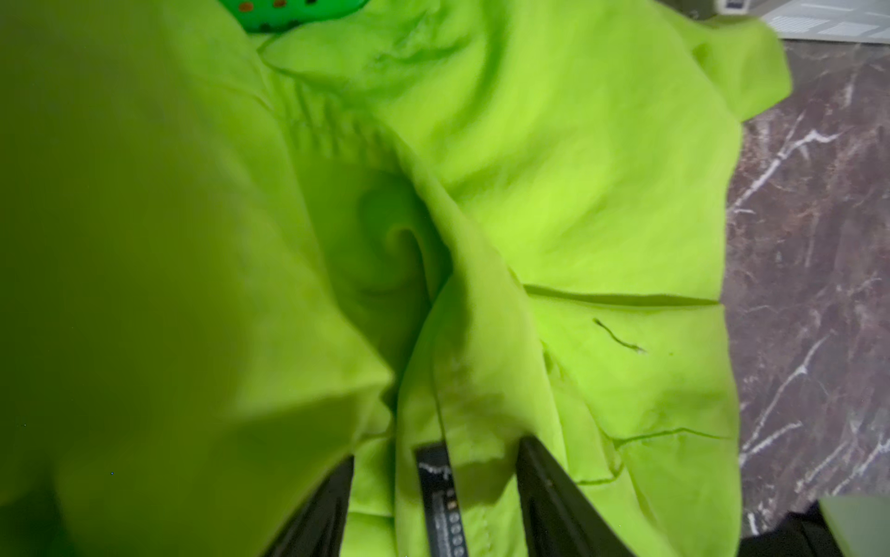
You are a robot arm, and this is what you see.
### For alignment with the black label seen at (436, 497), how should the TCP move sideways and vertically in the tool frame? Tell me briefly.
Approximately 0.0 cm to the left and 0.7 cm down.

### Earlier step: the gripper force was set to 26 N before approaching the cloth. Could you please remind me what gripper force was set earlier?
26 N

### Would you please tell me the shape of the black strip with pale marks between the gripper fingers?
It is a long, narrow rectangle.

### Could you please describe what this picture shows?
A crumpled piece of bright yellow-green fabric lies on a dark marbled surface with white veins, with two dark gripper fingers reaching in from the bottom edge.

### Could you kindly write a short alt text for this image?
Gripper fingers over a rumpled lime-green cloth on a marbled surface.

